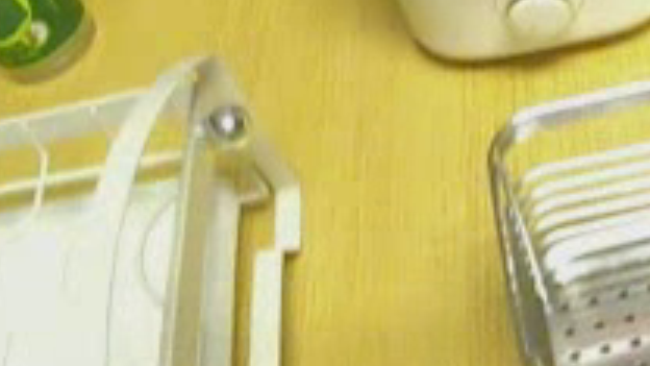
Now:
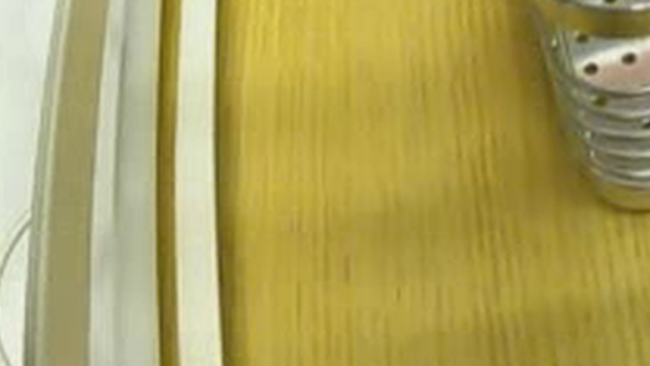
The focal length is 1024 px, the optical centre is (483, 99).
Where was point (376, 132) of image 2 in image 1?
out of view
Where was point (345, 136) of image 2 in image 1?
out of view
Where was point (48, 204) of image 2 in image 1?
out of view
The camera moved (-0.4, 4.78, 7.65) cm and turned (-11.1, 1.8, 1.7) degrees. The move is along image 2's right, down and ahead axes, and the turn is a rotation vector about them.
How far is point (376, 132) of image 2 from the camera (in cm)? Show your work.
Same point in image 1: out of view, so can't triangulate
Estimated depth ≈ 28.2 cm
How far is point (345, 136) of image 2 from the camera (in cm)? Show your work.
Same point in image 1: out of view, so can't triangulate
Estimated depth ≈ 28.4 cm
